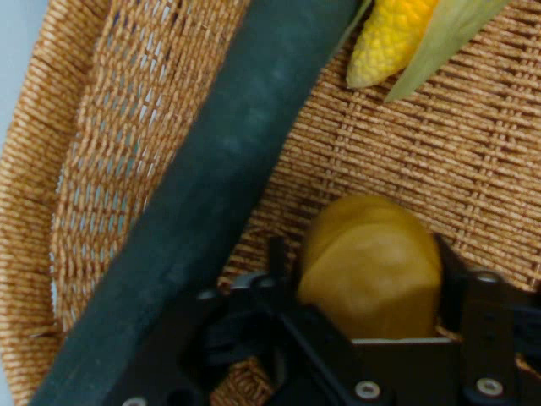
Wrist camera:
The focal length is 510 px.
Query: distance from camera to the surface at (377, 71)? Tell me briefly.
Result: The range from the camera to the surface at (377, 71) is 202 mm.
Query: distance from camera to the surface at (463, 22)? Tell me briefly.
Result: The range from the camera to the surface at (463, 22) is 180 mm.
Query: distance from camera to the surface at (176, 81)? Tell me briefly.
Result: The range from the camera to the surface at (176, 81) is 226 mm.
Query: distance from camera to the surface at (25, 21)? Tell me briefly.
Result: The range from the camera to the surface at (25, 21) is 272 mm.
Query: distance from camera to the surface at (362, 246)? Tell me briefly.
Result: The range from the camera to the surface at (362, 246) is 155 mm.
